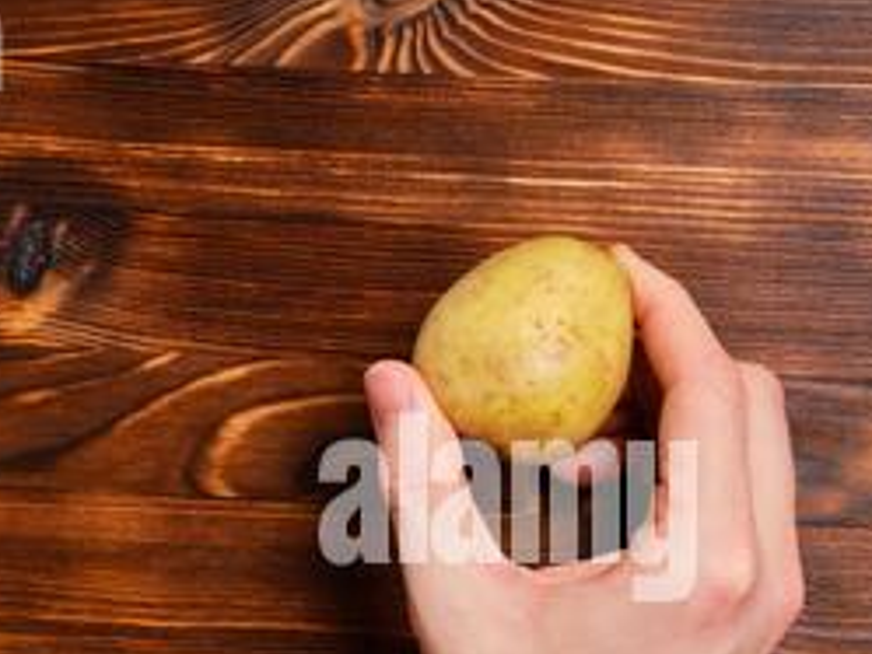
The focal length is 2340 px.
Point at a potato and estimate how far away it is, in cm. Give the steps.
Position in the image: (530, 344)
Edge pixels: (443, 410), (621, 271)
Size in pixels = √((621 - 443)² + (410 - 271)²) = 226 px
Actual size ≈ 6.6 cm
Distance = focal length × actual size / size in pixels = 2340 × 6.6 / 226 = 68.3 cm
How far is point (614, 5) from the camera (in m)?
0.746
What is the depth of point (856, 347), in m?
0.746
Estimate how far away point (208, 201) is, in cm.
75.2
